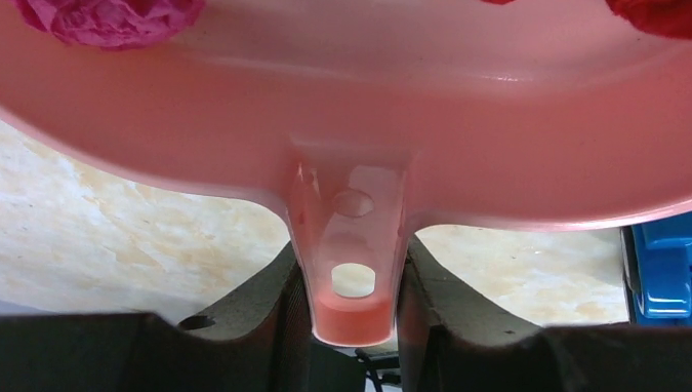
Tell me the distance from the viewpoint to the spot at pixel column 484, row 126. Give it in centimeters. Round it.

10 centimeters or so.

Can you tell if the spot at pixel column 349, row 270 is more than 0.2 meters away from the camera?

No

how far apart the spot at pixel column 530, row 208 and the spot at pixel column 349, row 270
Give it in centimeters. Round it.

Around 5 centimeters.

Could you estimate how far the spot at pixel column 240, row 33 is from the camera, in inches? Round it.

4 inches from the camera.

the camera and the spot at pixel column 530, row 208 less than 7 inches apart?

Yes

